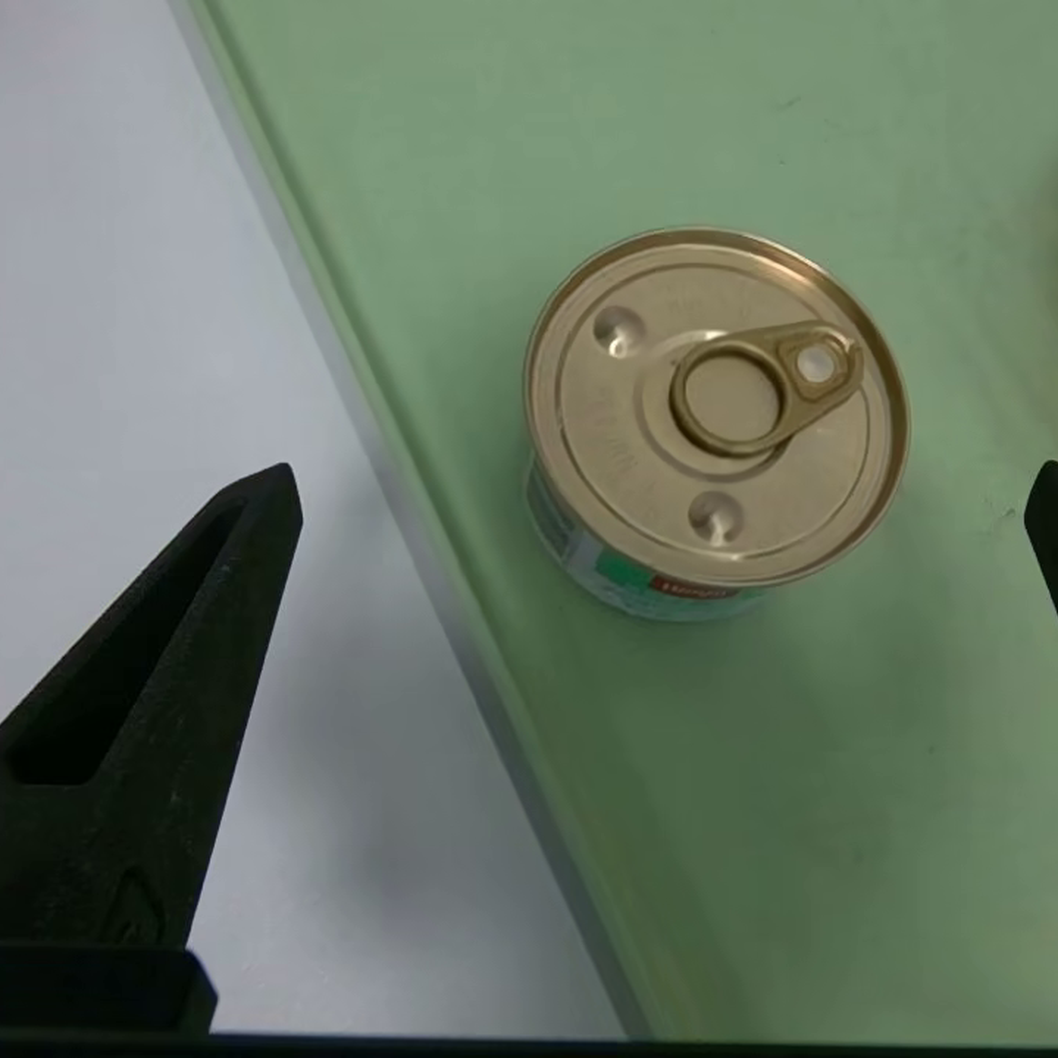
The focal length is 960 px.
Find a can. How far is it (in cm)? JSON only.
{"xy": [717, 413], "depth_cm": 16.2}
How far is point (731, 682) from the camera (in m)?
0.182
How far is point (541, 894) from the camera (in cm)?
16.6
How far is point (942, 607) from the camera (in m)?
0.192
